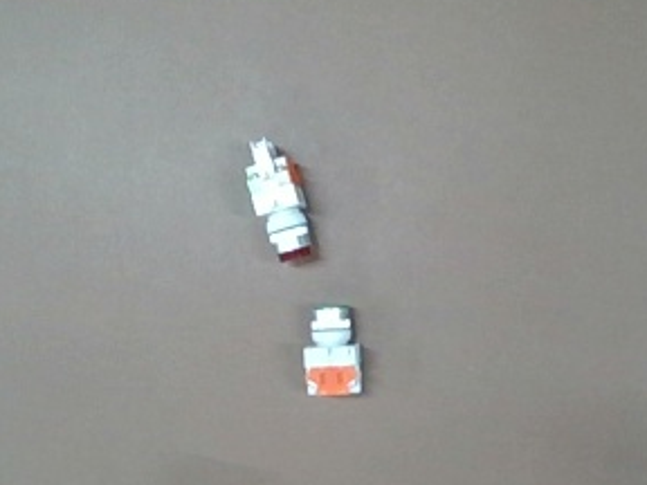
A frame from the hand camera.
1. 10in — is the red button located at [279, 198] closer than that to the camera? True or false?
False
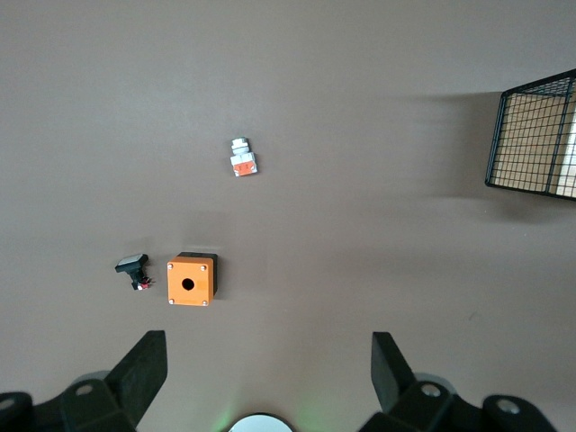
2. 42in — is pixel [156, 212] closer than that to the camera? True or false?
True
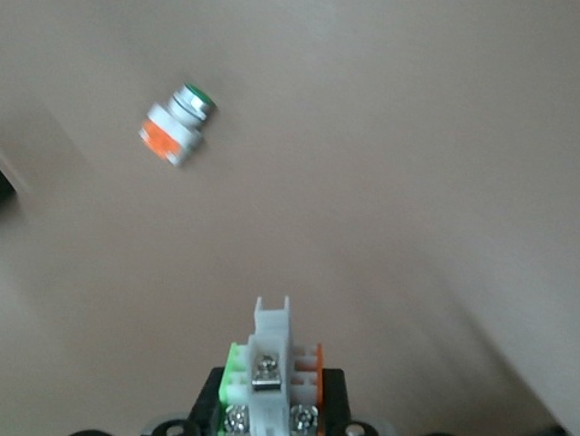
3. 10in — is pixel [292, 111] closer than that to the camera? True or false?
False
